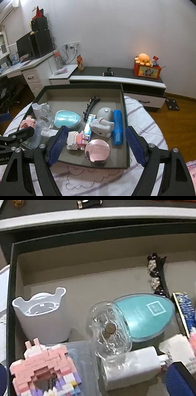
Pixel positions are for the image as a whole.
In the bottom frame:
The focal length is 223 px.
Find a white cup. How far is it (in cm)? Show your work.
Position in the image: (43, 315)
Edges: (20, 324), (68, 312)
Size in pixels = sqrt((68 - 20)^2 + (324 - 312)^2) = 49 px
Real size ≈ 4.9 cm
Distance from the camera = focal length * real size / size in pixels = 223 * 4.9 / 49 = 22.3 cm
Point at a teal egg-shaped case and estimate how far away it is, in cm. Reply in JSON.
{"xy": [143, 315], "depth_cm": 22.0}
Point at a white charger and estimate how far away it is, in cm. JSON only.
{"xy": [132, 369], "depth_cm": 18.1}
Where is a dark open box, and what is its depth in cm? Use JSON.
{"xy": [13, 293], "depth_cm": 23.3}
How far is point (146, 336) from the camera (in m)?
0.206
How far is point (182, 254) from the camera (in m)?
0.311
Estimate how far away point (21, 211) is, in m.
1.024
